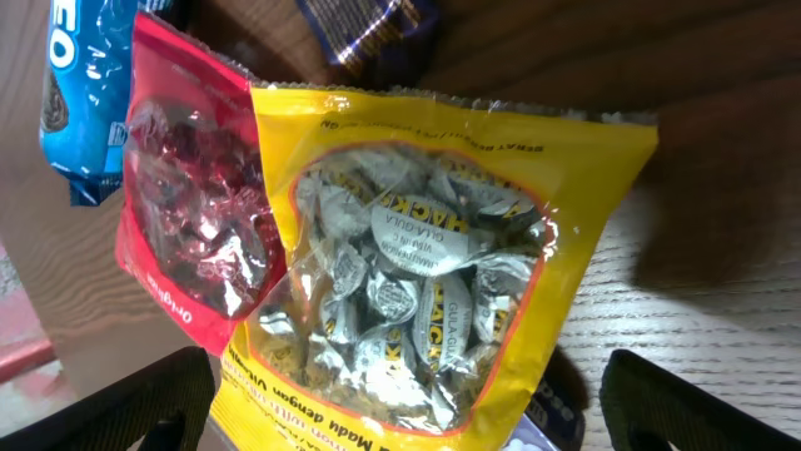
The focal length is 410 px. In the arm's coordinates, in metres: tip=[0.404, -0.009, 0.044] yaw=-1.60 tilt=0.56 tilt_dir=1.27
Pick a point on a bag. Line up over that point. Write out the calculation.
Bag: pixel (198, 244)
Where the gripper would land: (423, 345)
Error right in the image ~ -0.100 m
Error up in the image ~ 0.005 m
Image right, in the arm's axes = (cos(yaw), sin(yaw)) = (cos(-1.60), sin(-1.60)) = (-0.029, -1.000)
Image up, in the arm's axes = (-sin(yaw), cos(yaw)) = (1.000, -0.029)
Move = error right * image right + error up * image up = -0.100 * (-0.029, -1.000) + 0.005 * (1.000, -0.029) = (0.008, 0.100) m
Target = tip + move = (0.404, -0.009) + (0.008, 0.100) = (0.412, 0.091) m
Distance to move = sqrt(0.008**2 + 0.100**2) = 0.100 m
Lined up already (within 0.02 m)? 0.100 >= 0.02, so no
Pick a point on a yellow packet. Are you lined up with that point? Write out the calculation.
Yellow packet: pixel (443, 201)
Where the gripper would land: (423, 345)
Error right in the image ~ 0.001 m
Error up in the image ~ 0.036 m
Image right, in the arm's axes = (cos(yaw), sin(yaw)) = (cos(-1.60), sin(-1.60)) = (-0.029, -1.000)
Image up, in the arm's axes = (-sin(yaw), cos(yaw)) = (1.000, -0.029)
Move = error right * image right + error up * image up = 0.001 * (-0.029, -1.000) + 0.036 * (1.000, -0.029) = (0.036, -0.002) m
Target = tip + move = (0.404, -0.009) + (0.036, -0.002) = (0.440, -0.011) m
Distance to move = sqrt(0.036**2 + (-0.002)**2) = 0.036 m
Lined up (within 0.02 m)? 0.036 >= 0.02, so no
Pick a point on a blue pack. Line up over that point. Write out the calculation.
Blue pack: pixel (88, 68)
Where the gripper would land: (423, 345)
Error right in the image ~ -0.167 m
Error up in the image ~ 0.070 m
Image right, in the arm's axes = (cos(yaw), sin(yaw)) = (cos(-1.60), sin(-1.60)) = (-0.029, -1.000)
Image up, in the arm's axes = (-sin(yaw), cos(yaw)) = (1.000, -0.029)
Move = error right * image right + error up * image up = -0.167 * (-0.029, -1.000) + 0.070 * (1.000, -0.029) = (0.075, 0.165) m
Target = tip + move = (0.404, -0.009) + (0.075, 0.165) = (0.479, 0.156) m
Distance to move = sqrt(0.075**2 + 0.165**2) = 0.181 m
Lined up already (within 0.02 m)? 0.181 >= 0.02, so no
